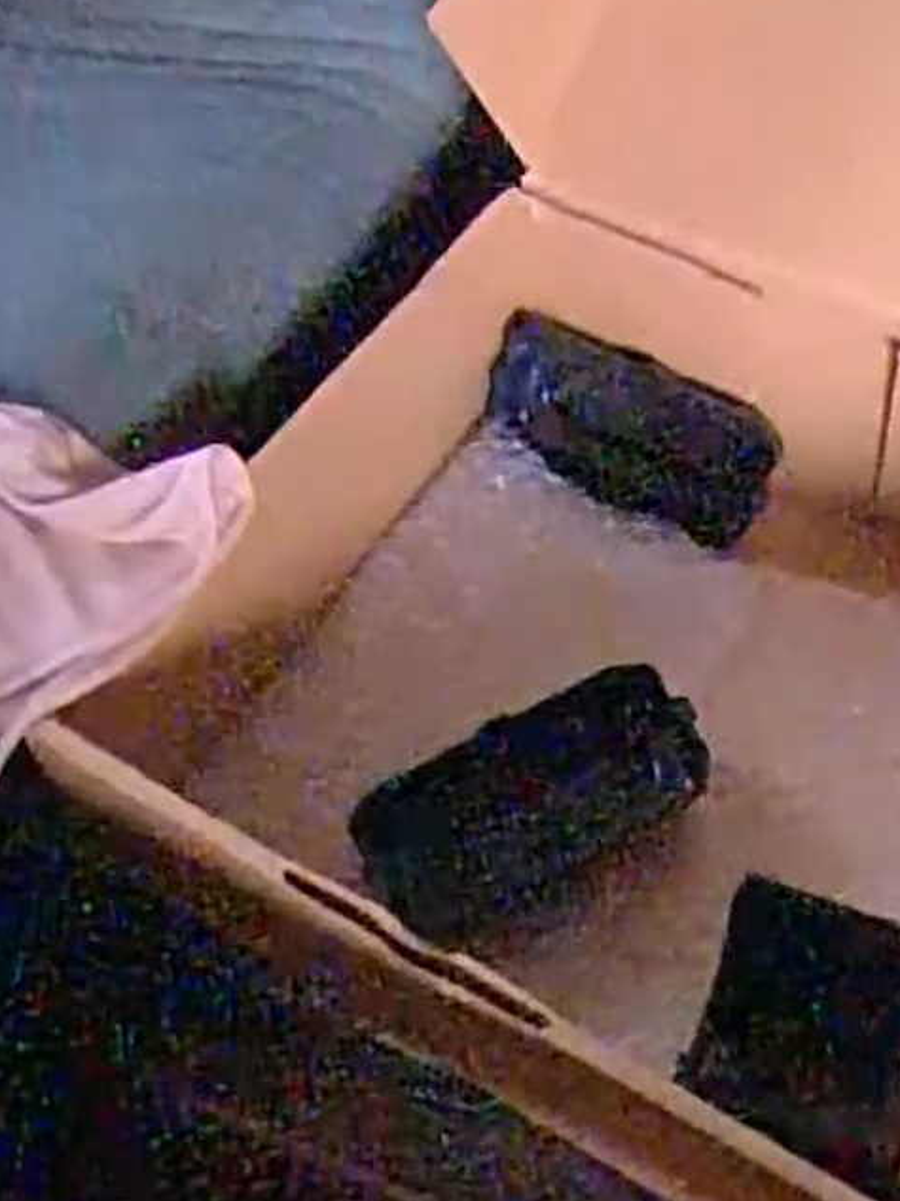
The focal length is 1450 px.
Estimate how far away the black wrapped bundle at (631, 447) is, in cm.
55.0
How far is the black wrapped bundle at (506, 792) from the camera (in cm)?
46.4
